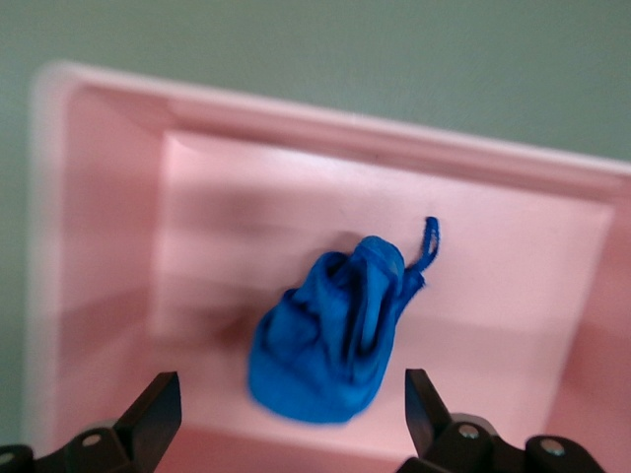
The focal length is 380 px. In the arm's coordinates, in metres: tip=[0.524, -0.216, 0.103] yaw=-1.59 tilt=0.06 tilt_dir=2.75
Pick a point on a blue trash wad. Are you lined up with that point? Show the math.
Blue trash wad: at (335, 340)
Where the gripper would land: (302, 306)
Error right in the picture ≈ 0.021 m
Error up in the picture ≈ -0.011 m
Picture right, in the arm's axes = (cos(yaw), sin(yaw)) = (cos(-1.59), sin(-1.59)) = (-0.019, -1.000)
Picture up, in the arm's axes = (-sin(yaw), cos(yaw)) = (1.000, -0.019)
Move = error right × picture right + error up × picture up = 0.021 × (-0.019, -1.000) + (-0.011) × (1.000, -0.019) = (-0.011, -0.021) m
New position = tip + move = (0.524, -0.216) + (-0.011, -0.021) = (0.513, -0.237) m
Distance to move = √((-0.011)² + (-0.021)²) = 0.024 m
Lined up (within 0.02 m)? 0.024 ≥ 0.02, so no
